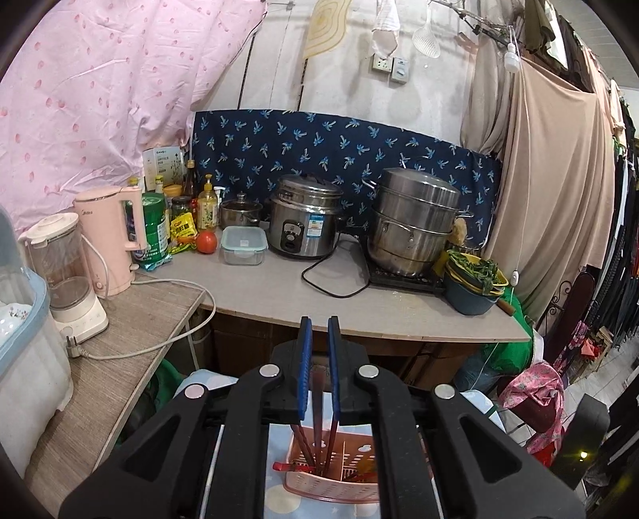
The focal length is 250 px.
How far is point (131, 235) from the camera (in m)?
0.477
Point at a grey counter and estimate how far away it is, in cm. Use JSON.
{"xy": [279, 279], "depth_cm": 71.5}
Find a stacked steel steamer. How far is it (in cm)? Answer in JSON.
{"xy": [415, 223], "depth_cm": 68.3}
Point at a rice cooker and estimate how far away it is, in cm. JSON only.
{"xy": [303, 223], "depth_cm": 77.2}
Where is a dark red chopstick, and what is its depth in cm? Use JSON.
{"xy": [317, 399], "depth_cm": 12.0}
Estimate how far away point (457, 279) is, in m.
0.687
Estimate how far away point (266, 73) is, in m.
0.880
